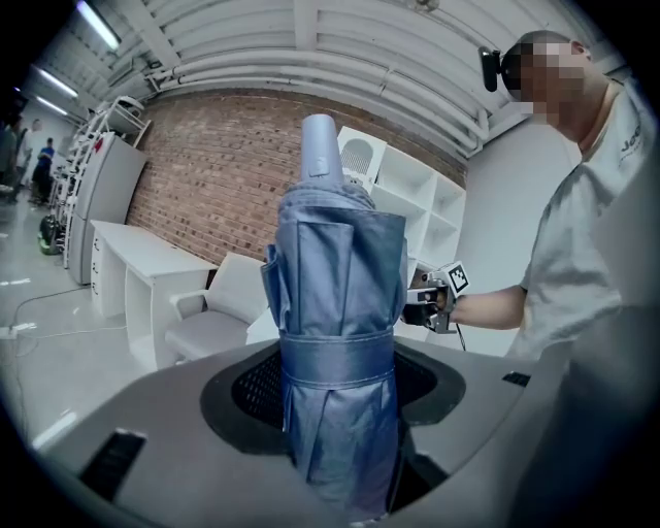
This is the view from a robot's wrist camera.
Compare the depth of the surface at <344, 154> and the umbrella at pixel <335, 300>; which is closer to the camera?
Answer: the umbrella at pixel <335, 300>
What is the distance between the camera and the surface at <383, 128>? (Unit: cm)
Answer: 112.8 centimeters
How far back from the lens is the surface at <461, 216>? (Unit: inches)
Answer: 35.0 inches
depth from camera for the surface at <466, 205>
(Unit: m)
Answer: 1.187 meters
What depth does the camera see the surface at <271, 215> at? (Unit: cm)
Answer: 108.5 centimeters
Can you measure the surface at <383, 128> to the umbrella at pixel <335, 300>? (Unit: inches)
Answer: 66.8 inches
